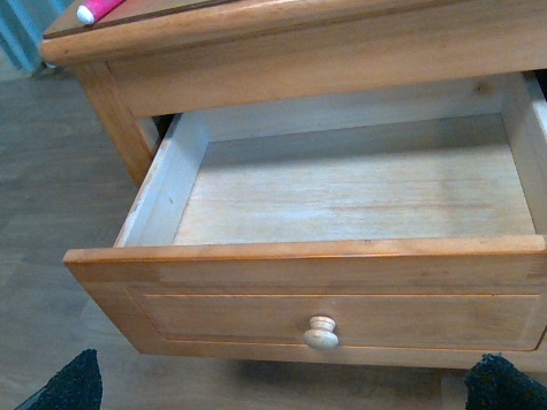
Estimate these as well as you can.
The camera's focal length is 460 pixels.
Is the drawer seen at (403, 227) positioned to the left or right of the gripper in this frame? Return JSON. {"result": "right"}
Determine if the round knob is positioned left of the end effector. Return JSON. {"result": false}
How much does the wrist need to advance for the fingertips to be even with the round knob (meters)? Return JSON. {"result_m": 0.170}
